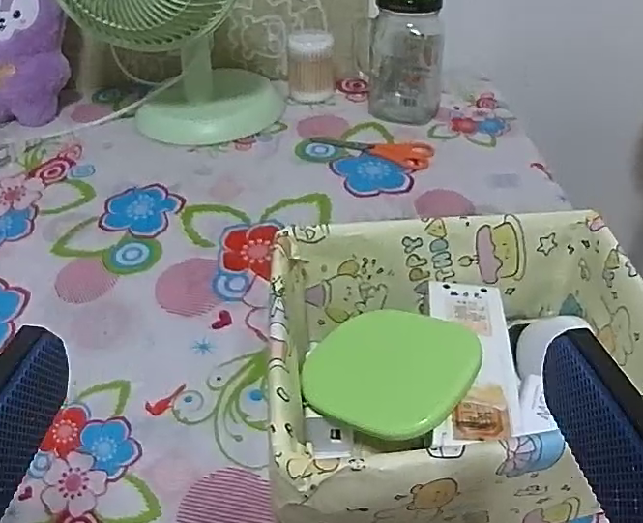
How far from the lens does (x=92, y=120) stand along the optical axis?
2.177 feet

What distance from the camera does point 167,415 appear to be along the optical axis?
0.351 metres

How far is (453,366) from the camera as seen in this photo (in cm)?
27.4

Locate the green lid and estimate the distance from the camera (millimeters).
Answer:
(392, 377), 282 millimeters

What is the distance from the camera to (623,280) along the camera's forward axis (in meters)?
0.300

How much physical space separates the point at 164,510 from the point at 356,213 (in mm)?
302

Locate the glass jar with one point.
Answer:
(408, 65)

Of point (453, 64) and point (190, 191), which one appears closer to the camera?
point (190, 191)

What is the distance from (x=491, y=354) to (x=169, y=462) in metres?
0.188

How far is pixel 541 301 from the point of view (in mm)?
371

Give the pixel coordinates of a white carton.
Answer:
(471, 319)

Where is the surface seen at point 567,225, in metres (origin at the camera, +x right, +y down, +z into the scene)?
(0.148, -0.018, 0.339)

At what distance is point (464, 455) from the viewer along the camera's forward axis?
216mm

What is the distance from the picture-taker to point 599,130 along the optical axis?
2.699ft

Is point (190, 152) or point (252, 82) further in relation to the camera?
point (252, 82)

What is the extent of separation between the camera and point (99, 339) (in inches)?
15.64

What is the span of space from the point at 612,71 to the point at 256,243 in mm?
609

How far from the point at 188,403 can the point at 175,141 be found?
0.344 meters

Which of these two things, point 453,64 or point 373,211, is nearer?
point 373,211

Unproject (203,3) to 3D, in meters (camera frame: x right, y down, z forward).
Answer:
(-0.106, -0.229, 0.491)
